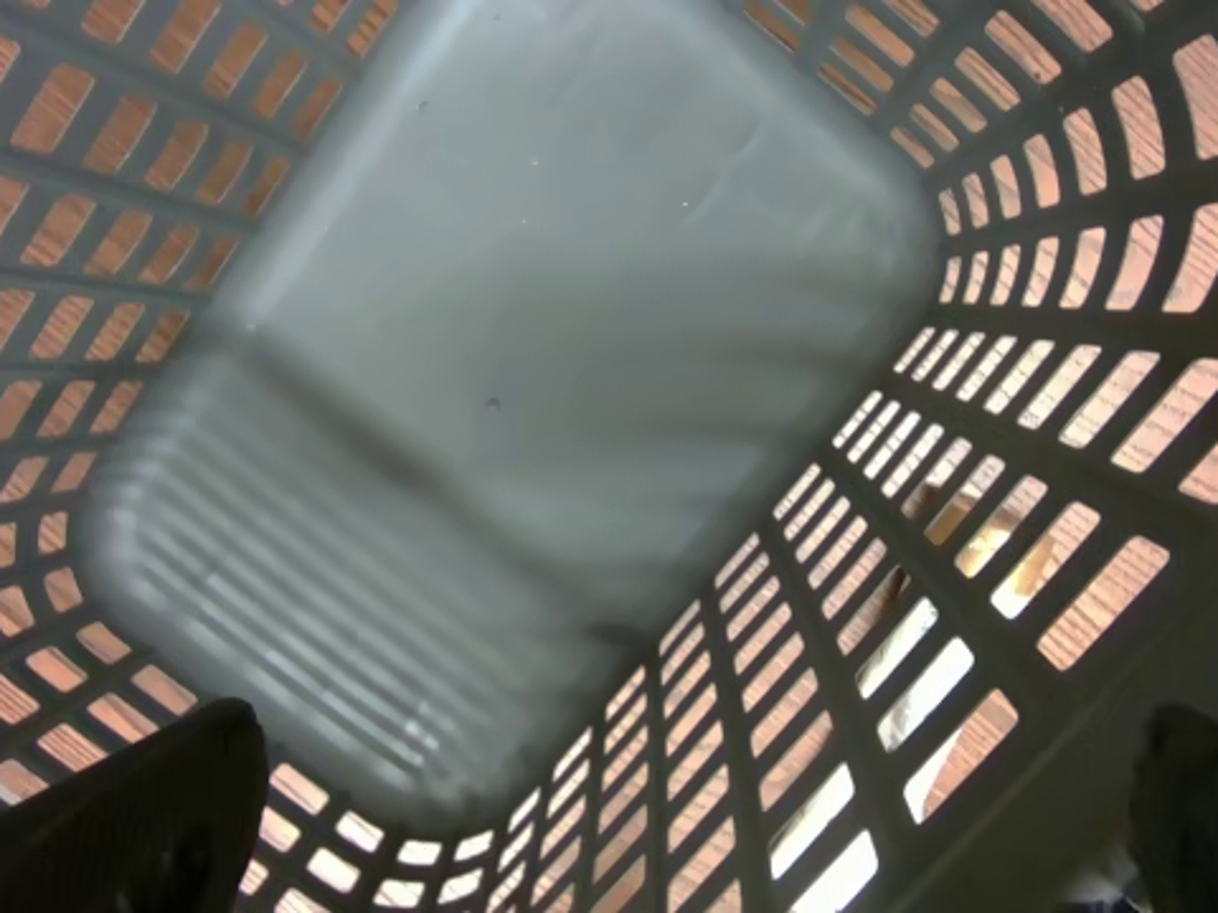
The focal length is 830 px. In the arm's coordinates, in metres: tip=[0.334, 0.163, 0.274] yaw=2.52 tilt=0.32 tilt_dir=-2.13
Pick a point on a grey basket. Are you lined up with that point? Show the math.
Grey basket: at (1181, 394)
Where the gripper would land: (696, 453)
Error right in the picture ≈ 0.099 m
Error up in the picture ≈ 0.037 m
Picture right, in the arm's axes = (cos(yaw), sin(yaw)) = (cos(2.52), sin(2.52)) = (-0.813, 0.582)
Picture up, in the arm's axes = (-sin(yaw), cos(yaw)) = (-0.582, -0.813)
Move = error right × picture right + error up × picture up = 0.099 × (-0.813, 0.582) + 0.037 × (-0.582, -0.813) = (-0.102, 0.028) m
New position = tip + move = (0.334, 0.163) + (-0.102, 0.028) = (0.232, 0.191) m
Length of the move = √((-0.102)² + 0.028²) = 0.106 m
Lined up (within 0.02 m)? 0.106 ≥ 0.02, so no
